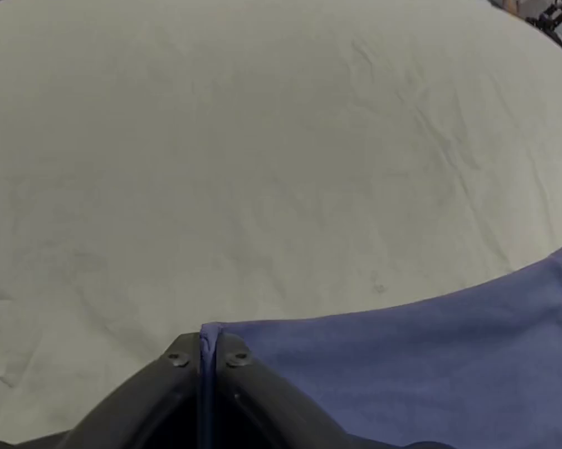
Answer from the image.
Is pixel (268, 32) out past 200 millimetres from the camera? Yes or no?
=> yes
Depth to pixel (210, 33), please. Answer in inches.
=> Estimated at 12 inches.
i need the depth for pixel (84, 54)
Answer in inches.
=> Roughly 10 inches from the viewpoint.
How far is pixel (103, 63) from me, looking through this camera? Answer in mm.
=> Around 241 millimetres.
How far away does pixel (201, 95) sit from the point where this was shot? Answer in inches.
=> Around 9 inches.
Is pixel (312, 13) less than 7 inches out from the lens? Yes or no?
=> no
